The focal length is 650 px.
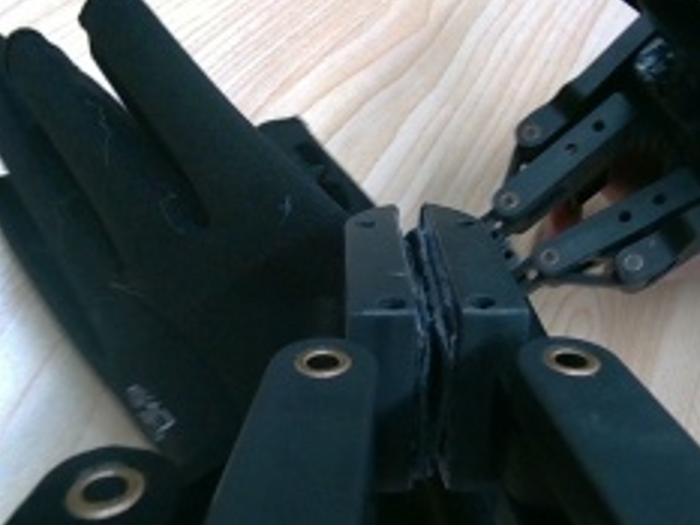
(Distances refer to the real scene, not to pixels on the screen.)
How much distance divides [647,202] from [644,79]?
0.036m

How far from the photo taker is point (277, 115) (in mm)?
244

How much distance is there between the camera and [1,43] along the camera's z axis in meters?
0.194

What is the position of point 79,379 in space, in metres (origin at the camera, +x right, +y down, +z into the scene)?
(-0.071, 0.031, 0.173)

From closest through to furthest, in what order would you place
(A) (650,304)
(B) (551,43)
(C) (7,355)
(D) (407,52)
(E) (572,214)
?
1. (C) (7,355)
2. (E) (572,214)
3. (A) (650,304)
4. (D) (407,52)
5. (B) (551,43)

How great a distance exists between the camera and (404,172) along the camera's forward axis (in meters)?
0.254

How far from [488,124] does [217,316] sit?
0.573ft

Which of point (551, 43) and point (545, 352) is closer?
point (545, 352)

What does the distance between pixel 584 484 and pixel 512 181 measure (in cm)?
15.4

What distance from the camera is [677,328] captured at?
0.865 feet

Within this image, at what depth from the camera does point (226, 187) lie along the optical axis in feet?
0.513

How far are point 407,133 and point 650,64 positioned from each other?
102mm

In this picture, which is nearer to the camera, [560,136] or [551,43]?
[560,136]

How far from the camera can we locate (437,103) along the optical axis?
281mm

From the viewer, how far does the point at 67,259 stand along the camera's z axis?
0.566ft

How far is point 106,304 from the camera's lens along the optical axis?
16.7cm

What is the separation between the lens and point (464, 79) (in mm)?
297

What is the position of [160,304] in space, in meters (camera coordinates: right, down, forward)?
(-0.047, 0.011, 0.164)

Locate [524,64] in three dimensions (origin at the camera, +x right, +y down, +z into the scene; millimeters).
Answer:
(86, -98, 320)

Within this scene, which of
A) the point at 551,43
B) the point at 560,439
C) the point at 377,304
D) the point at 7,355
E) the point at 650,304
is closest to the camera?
the point at 560,439

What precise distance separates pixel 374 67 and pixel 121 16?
132 millimetres

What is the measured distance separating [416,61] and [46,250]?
181mm

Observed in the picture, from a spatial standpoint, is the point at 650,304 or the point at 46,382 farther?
the point at 650,304
